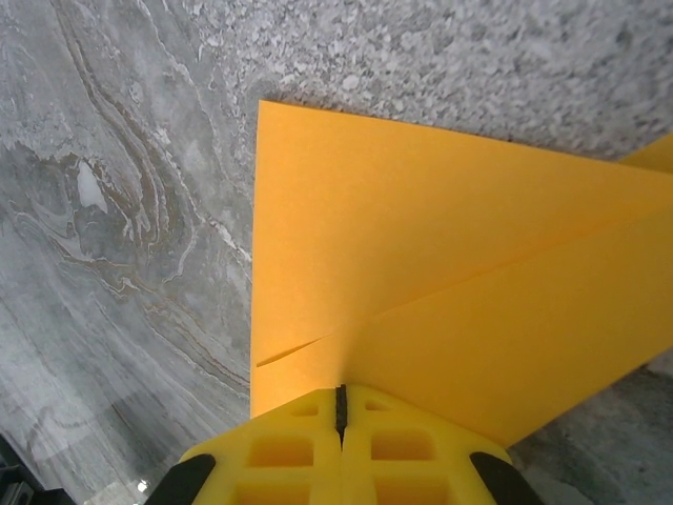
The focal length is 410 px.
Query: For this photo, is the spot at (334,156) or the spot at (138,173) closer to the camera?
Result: The spot at (334,156)
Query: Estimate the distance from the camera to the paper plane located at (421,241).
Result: 2.8 inches
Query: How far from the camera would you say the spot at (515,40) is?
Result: 2.2 inches
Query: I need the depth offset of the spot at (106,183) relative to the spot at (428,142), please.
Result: 2.9 inches
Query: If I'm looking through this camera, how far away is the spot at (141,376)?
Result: 6.6 inches
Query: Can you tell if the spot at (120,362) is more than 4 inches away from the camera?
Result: Yes
